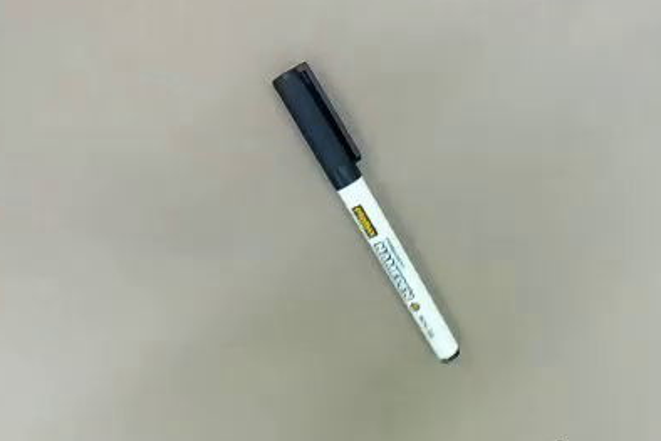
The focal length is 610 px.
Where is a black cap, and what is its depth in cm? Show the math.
Location: (304, 98)
Opposite edges: (288, 70), (353, 181)
Size in the image = sqrt((353 - 288)^2 + (181 - 70)^2) = 129 px
Physical size: about 5.1 cm
Distance from the camera = focal length * physical size / size in the image = 610 * 5.1 / 129 = 24.1 cm
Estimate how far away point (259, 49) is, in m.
0.226
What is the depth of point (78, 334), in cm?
26.7
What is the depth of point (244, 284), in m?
0.258
